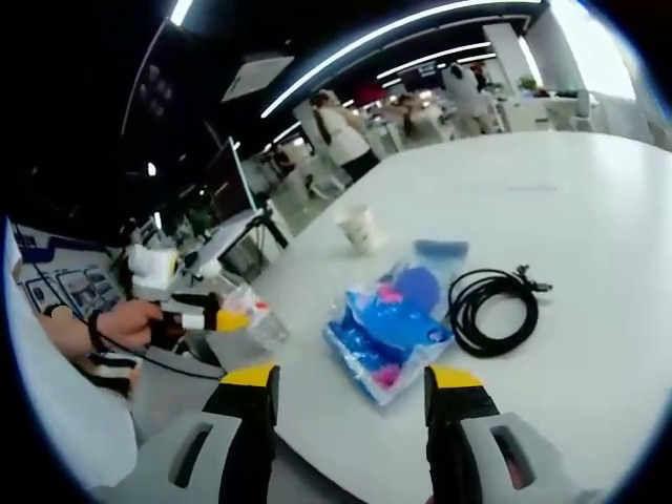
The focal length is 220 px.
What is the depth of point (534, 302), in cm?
17.1
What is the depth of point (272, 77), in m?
2.27
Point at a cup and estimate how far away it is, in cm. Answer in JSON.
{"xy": [355, 221], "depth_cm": 39.2}
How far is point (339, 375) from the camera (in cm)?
24.8
